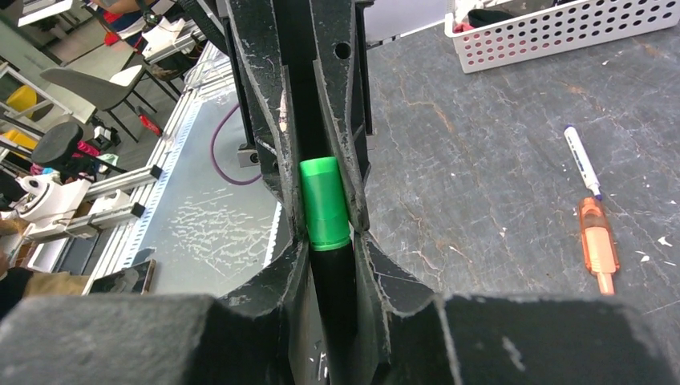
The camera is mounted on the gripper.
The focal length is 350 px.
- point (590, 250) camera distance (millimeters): 347
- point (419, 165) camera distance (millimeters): 515
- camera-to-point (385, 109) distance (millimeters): 615
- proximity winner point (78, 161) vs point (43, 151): point (43, 151)
